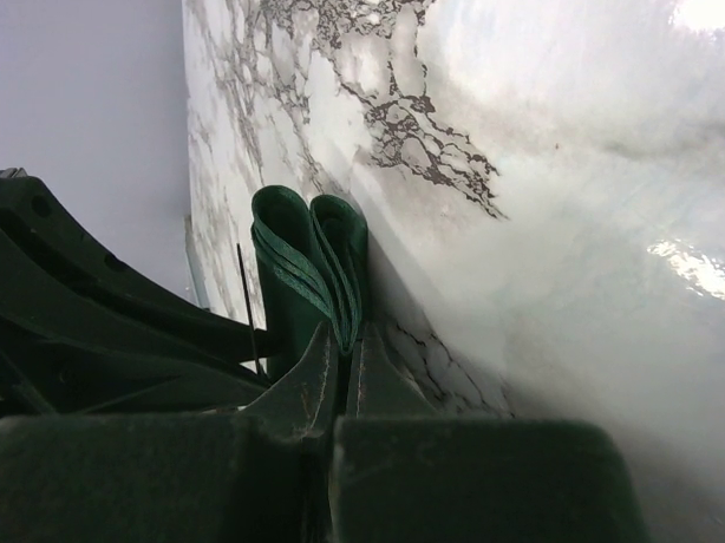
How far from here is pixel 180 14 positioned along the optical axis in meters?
0.554

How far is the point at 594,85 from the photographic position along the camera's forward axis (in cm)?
7.7

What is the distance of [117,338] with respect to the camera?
16.5 cm

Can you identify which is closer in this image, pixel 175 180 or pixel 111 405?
pixel 111 405

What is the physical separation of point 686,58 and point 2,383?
195mm

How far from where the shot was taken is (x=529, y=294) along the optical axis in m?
0.096

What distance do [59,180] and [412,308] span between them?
26.17 inches

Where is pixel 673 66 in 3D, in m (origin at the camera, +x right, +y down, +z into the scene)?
(0.045, -0.030, 0.066)

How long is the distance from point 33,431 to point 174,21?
2.103ft

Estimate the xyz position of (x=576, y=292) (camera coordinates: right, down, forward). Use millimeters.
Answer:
(40, 4, 86)

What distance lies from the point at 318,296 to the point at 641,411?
0.314ft

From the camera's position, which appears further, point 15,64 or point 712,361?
point 15,64

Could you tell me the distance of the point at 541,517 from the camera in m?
0.029

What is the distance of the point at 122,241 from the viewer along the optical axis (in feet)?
2.402

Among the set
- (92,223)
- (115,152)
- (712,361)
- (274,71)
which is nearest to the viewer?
(712,361)

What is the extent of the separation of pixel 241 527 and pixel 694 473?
0.069 metres

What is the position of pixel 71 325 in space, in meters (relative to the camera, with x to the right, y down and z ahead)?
(-0.097, 0.018, 0.154)

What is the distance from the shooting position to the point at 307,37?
19.0 cm

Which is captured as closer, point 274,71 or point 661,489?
point 661,489

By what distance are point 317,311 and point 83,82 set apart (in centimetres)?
57.6

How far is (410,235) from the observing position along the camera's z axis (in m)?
0.137

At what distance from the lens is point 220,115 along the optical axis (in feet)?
1.254

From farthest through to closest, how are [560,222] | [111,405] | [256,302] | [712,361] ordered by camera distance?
[256,302] → [111,405] → [560,222] → [712,361]
